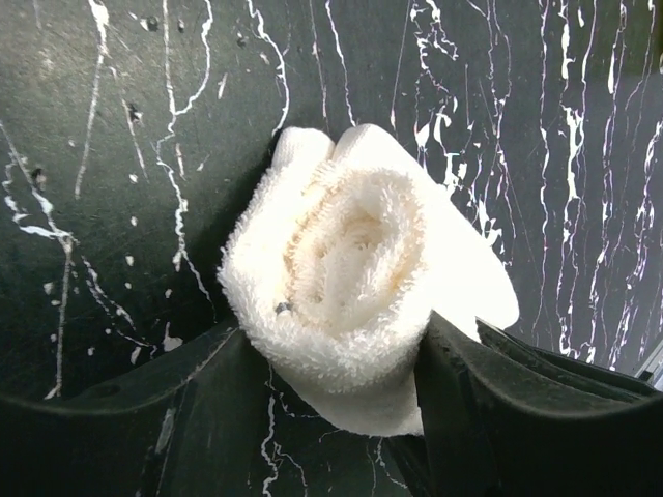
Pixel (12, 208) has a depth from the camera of 0.102 m.
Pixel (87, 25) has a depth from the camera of 0.104 m.
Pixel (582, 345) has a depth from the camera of 0.371 m.
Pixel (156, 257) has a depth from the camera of 0.125 m.
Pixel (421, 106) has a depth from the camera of 0.180 m.
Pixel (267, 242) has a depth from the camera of 0.125 m.
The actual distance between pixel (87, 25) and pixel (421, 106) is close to 0.120 m.
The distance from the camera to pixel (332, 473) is 0.195 m.
